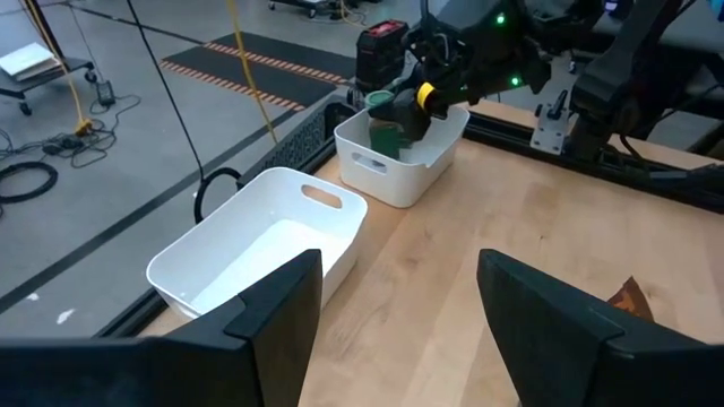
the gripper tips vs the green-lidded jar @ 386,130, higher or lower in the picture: lower
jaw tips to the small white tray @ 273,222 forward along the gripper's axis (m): 0.34
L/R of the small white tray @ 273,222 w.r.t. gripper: left
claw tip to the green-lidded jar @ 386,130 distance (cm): 43
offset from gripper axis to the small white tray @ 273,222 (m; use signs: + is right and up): (-0.13, -0.12)
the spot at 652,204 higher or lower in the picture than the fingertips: higher
